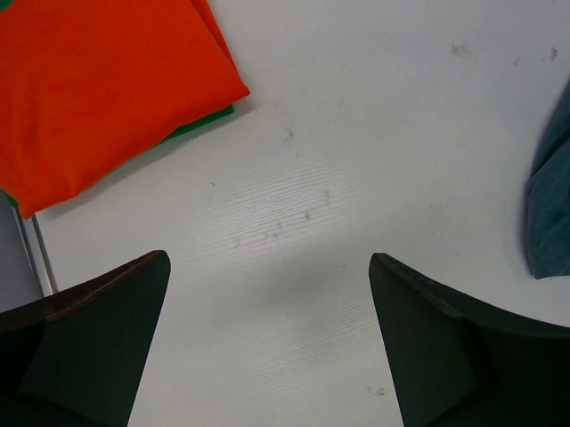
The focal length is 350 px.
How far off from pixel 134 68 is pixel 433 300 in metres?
0.320

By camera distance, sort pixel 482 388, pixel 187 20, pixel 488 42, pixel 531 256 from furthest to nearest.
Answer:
pixel 488 42, pixel 531 256, pixel 187 20, pixel 482 388

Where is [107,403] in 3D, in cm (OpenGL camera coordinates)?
(-5.0, -5.3, -10.0)

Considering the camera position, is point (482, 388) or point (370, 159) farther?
point (370, 159)

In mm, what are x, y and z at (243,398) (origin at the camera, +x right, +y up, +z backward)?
(-38, -183, -351)

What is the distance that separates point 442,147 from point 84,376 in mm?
356

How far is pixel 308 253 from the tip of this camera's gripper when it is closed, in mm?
207

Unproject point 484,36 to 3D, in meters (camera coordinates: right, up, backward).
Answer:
(0.209, 0.187, -0.353)

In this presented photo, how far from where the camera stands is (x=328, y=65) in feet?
1.182

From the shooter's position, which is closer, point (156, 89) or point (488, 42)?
point (156, 89)

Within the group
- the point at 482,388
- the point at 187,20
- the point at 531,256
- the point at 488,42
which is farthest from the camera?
the point at 488,42

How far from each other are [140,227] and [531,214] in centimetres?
38.8

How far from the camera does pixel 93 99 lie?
31.3 cm

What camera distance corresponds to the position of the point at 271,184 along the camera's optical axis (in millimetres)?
358

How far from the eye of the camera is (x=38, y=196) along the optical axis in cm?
33.0

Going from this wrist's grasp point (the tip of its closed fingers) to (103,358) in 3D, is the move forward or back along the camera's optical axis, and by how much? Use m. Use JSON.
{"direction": "back", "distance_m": 0.052}

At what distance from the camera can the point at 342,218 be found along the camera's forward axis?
352 millimetres

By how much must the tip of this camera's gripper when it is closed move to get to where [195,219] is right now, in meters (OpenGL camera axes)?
(-0.084, 0.017, -0.212)

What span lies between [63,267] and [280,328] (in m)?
0.240

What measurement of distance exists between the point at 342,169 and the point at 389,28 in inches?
6.17

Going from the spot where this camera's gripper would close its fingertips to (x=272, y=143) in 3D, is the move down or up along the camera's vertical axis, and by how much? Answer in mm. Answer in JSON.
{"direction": "up", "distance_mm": 95}

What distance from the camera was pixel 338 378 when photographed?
34.6 centimetres

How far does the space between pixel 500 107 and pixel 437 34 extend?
9.8 cm

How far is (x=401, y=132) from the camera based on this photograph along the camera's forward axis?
0.353 m

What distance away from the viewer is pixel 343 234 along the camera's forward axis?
352 mm

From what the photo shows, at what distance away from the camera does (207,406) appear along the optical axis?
0.353 metres
